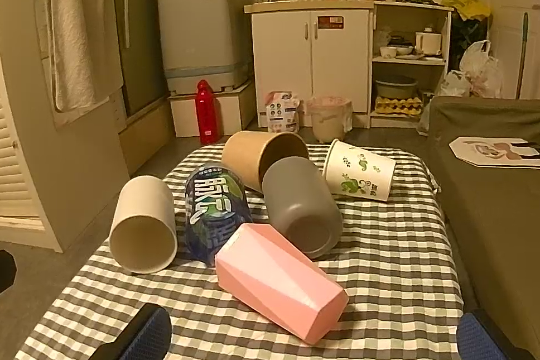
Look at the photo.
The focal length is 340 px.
Which direction, right or left as seen by the camera, moves the white leaf-print cup at 360,177 horizontally farther from the blue printed cup at 215,211?
=> right
Would the white leaf-print cup at 360,177 be left of centre in a horizontally flipped copy of this image?
=> yes
If fog creeps into the image from the bottom edge, which of the blue printed cup at 215,211 or the pink faceted cup at 279,281 is swallowed first?
=> the pink faceted cup
If a grayscale depth render shows close things white and distant things black, which would be whiter, the pink faceted cup at 279,281 or the white leaf-print cup at 360,177?
=> the pink faceted cup
Mirror the photo across its vertical centre line. From the grey cup at 301,208, which way is the blue printed cup at 215,211 now, left or right?
=> right
Cutting away the image from the bottom up, is the pink faceted cup at 279,281 gone before the white leaf-print cup at 360,177?
=> yes
